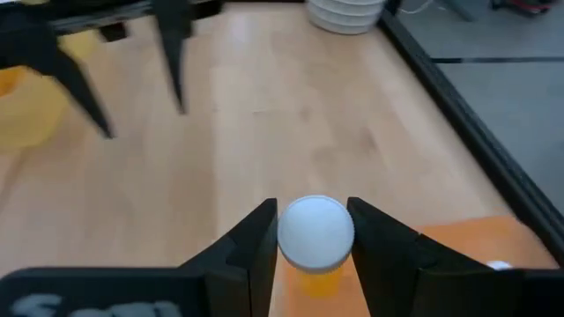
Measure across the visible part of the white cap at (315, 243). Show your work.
Physical size ~ 2.5 cm
Edges: (315, 195), (315, 272)
Size in the image = 272 - 195 = 77 px
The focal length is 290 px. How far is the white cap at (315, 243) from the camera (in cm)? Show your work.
Distance = focal length * physical size / size in the image = 290 * 2.5 / 77 = 9.4 cm
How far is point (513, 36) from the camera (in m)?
2.374
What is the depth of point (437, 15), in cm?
251.9
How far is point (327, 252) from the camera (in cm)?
9.0
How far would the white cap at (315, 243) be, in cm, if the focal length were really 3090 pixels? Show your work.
Distance = focal length * physical size / size in the image = 3090 * 2.5 / 77 = 100.3 cm
